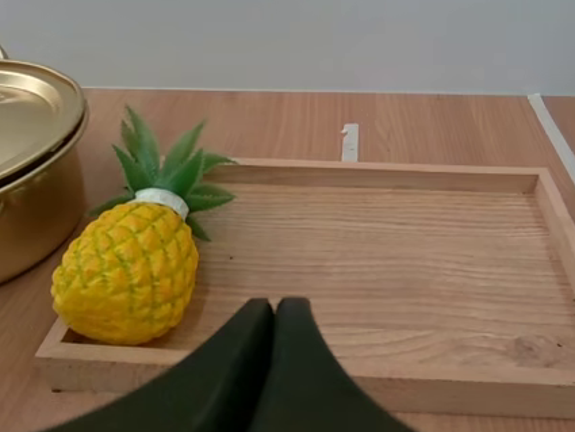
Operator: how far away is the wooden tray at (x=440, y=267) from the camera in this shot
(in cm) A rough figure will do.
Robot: 29 centimetres
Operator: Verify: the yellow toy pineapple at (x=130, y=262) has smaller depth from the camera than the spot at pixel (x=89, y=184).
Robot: Yes
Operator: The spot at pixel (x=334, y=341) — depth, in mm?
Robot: 256 millimetres
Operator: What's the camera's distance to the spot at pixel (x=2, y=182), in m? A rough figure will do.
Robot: 0.27 metres
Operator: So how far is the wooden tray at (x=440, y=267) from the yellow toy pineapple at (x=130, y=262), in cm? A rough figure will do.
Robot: 16 centimetres
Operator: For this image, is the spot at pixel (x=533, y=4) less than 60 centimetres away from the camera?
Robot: Yes
